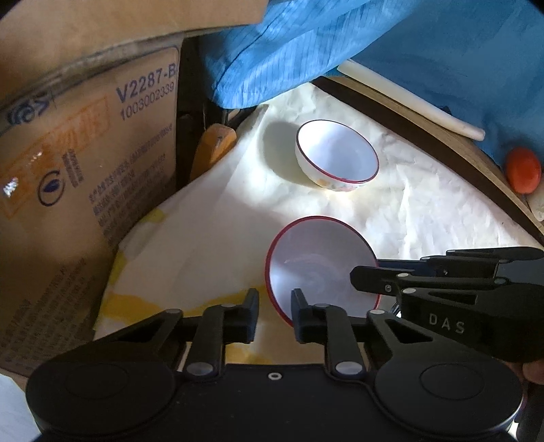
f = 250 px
The surface at column 317, row 154 lies at roughly 263mm from the camera.
The camera's distance to the surface at column 204, row 180 is greater than its distance to the surface at column 98, row 175 by 72mm.
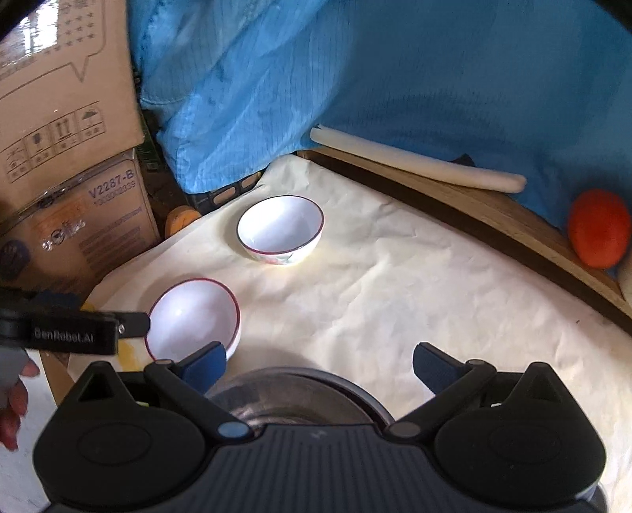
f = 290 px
The surface at column 199, row 410 lies at roughly 63mm from the camera.
The camera's distance to the surface at column 213, row 310 is greater than its distance to the surface at column 297, row 412 by 68mm.
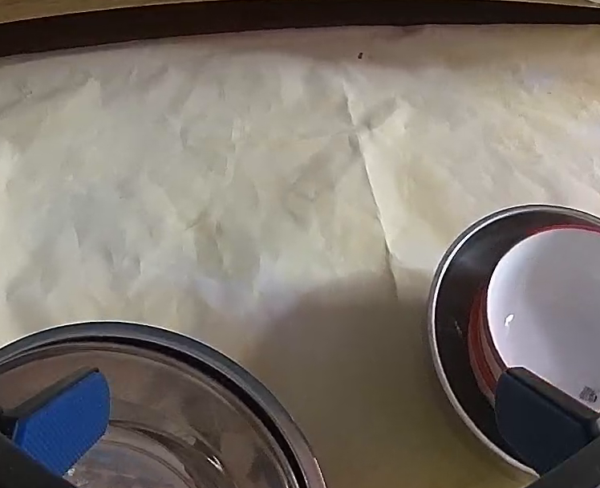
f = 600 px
The surface at column 127, row 124 lies at roughly 324mm from the camera.
The camera's distance to the surface at column 191, row 26 is greater than its distance to the surface at column 431, row 314 by 144mm.
